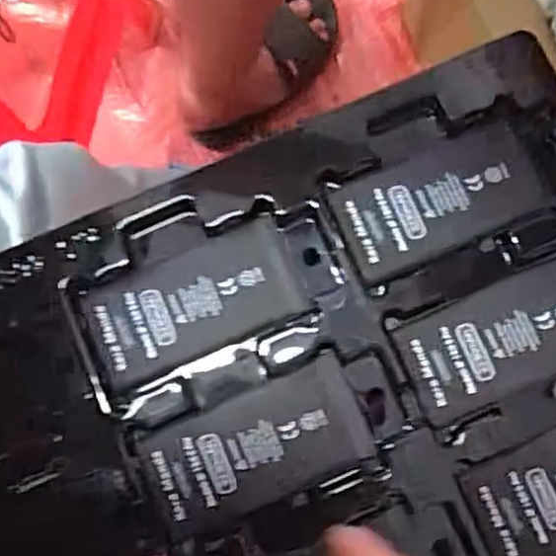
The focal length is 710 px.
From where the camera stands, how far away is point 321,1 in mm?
921

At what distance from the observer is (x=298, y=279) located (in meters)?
0.286

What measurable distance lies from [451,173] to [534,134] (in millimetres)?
37

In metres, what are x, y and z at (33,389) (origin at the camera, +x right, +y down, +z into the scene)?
(-0.096, 0.044, 0.287)

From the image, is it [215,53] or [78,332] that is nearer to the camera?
[78,332]

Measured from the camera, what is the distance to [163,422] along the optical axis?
0.278m

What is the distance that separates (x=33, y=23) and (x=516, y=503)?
949 mm

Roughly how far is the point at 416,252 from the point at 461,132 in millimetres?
53

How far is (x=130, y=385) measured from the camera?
0.930 feet

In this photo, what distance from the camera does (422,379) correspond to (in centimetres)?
27.3

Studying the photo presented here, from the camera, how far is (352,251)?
28.6cm

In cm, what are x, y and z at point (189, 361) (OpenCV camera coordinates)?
(-3.5, 3.3, 28.4)

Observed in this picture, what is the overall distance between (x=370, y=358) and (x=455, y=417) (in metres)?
0.039

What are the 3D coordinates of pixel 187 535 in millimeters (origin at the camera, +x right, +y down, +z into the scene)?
(-34, 97, 267)

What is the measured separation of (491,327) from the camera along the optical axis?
0.273m

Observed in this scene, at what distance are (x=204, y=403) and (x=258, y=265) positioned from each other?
0.059 meters

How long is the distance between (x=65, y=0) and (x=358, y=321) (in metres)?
0.920

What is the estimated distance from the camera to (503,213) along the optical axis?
0.283 metres

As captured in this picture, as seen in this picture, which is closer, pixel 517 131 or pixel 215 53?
pixel 517 131

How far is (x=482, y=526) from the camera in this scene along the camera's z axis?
0.849 ft

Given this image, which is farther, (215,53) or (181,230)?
(215,53)
